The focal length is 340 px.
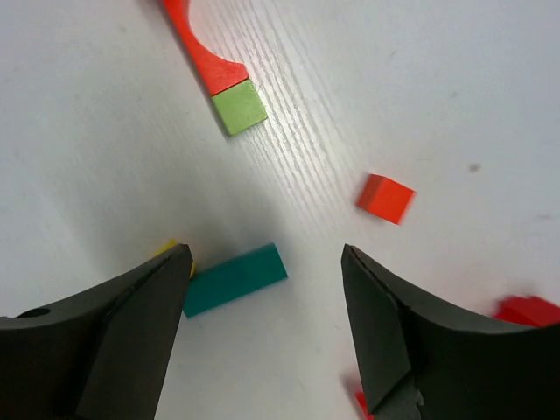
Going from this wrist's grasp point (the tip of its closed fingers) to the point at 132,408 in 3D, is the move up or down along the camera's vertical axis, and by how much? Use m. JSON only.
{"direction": "down", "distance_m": 0.037}

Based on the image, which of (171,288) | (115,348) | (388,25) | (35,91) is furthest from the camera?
(388,25)

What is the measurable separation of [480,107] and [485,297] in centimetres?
15.2

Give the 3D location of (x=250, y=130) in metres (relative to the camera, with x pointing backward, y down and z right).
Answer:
(-0.232, -0.057, -0.020)

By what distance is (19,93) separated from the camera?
0.21 meters

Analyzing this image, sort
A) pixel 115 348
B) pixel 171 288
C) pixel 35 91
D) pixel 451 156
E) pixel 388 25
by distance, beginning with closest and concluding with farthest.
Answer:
pixel 115 348 → pixel 171 288 → pixel 35 91 → pixel 388 25 → pixel 451 156

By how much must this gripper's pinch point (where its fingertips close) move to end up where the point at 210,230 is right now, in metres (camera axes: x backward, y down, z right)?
(-0.092, -0.006, -0.043)

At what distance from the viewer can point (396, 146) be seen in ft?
0.81

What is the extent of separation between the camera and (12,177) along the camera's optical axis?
0.711 feet

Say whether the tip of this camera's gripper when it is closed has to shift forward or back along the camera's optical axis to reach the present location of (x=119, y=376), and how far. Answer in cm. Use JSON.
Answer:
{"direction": "back", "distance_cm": 6.4}

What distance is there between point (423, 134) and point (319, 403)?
0.23m

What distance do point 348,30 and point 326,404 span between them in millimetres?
285

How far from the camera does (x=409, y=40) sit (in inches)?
9.30

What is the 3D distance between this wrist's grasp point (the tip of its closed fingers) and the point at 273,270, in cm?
9.1

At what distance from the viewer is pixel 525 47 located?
9.78 inches

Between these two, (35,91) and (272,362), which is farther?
(272,362)

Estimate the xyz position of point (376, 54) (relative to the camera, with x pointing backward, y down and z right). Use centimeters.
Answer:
(-23.5, -11.1, 6.7)

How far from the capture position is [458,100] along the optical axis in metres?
0.25

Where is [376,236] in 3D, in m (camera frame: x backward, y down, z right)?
(-0.259, 0.016, 0.073)

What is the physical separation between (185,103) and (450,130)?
7.50 inches

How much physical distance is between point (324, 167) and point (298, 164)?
19mm

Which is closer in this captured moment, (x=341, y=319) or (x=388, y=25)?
(x=388, y=25)

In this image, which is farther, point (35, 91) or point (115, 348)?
point (35, 91)

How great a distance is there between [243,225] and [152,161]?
7.5 cm

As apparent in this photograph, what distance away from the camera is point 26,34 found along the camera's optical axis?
0.669 feet

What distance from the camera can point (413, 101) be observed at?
0.24 meters

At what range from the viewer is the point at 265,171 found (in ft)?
0.78
